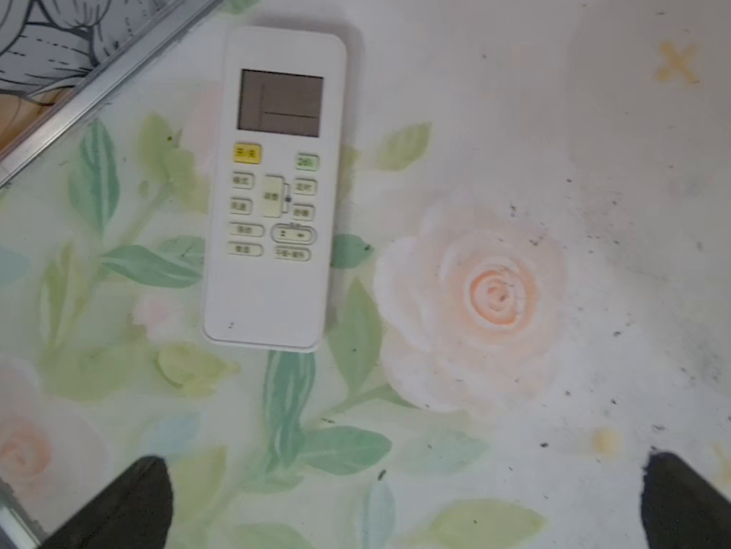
The off-center distance of the white plastic remote control near (x=284, y=69) from the gripper centerline is 2.0 inches to the left.
To point straight at the yellow cross near (x=675, y=56), the robot's hand shifts in its camera picture up.
The approach depth from the fingertips to the white plastic remote control near (x=284, y=69) is about 6.1 inches.
Horizontally, the yellow cross near (x=675, y=56) is offset from the gripper to the right.
Measured along the approach axis, the fingertips are short of the yellow cross near (x=675, y=56) by 6.8 inches.
